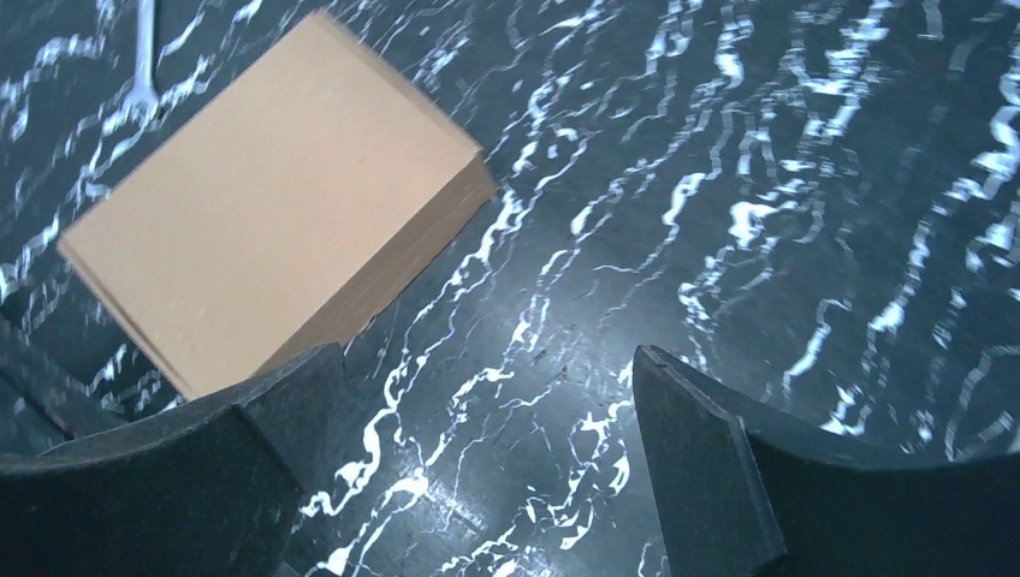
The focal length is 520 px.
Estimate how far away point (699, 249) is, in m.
0.41
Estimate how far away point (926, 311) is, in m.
0.39
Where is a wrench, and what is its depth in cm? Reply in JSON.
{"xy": [143, 99], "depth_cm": 46.8}
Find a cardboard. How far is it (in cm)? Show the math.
Pixel: (278, 221)
Edges: (141, 346), (420, 94)
Span in the image = √((420 − 141)² + (346 − 94)²) = 376 px
Physical span ≈ 26.3 cm
Distance = focal length × physical span ÷ span in the image = 520 × 26.3 ÷ 376 = 36.4 cm
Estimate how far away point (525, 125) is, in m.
0.44
